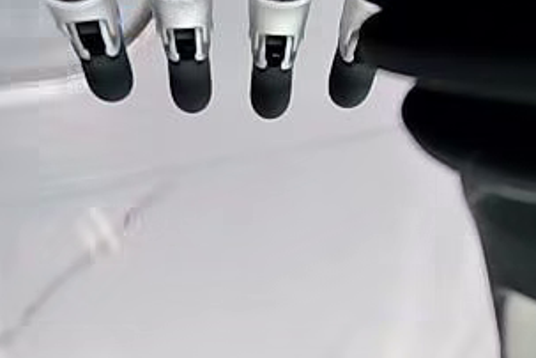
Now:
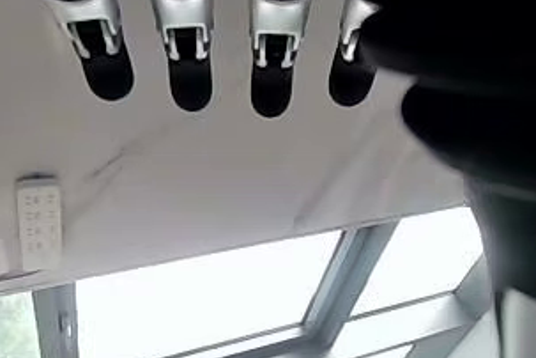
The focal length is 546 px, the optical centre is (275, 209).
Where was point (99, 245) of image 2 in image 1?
out of view
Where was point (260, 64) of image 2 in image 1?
on the gripper
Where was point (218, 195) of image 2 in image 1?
out of view
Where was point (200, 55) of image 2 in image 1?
on the gripper
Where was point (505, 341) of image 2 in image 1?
on the gripper
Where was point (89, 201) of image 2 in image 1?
out of view
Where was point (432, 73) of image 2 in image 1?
on the gripper
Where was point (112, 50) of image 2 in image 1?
on the gripper
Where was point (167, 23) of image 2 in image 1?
on the gripper
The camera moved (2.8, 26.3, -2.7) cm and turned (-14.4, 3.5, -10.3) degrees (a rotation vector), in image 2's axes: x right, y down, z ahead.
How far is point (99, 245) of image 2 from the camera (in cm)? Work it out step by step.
In image 1: out of view, so can't triangulate
Estimated depth ≈ 107.0 cm
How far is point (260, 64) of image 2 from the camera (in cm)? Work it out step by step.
In image 1: it moves with the camera, so can't triangulate
Estimated depth ≈ 17.0 cm
